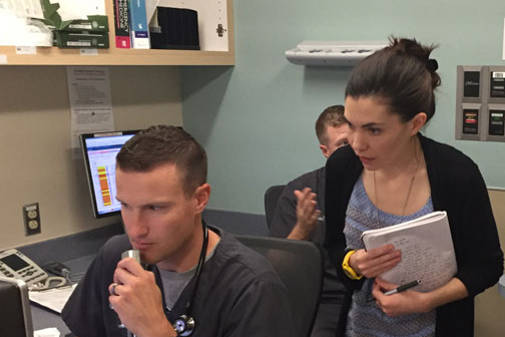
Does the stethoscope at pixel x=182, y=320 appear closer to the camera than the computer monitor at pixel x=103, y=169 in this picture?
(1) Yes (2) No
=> (1)
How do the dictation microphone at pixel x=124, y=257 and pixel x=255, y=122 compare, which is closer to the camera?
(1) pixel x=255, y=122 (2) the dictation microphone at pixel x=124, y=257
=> (2)
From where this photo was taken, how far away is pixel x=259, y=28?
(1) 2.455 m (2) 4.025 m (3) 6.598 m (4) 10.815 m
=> (2)
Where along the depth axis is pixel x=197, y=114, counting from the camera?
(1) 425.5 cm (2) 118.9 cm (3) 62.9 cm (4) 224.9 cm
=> (1)
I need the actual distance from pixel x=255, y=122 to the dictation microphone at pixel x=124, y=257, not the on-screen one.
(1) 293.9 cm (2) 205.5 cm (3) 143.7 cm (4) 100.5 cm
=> (2)
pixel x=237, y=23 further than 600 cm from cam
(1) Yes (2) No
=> (2)
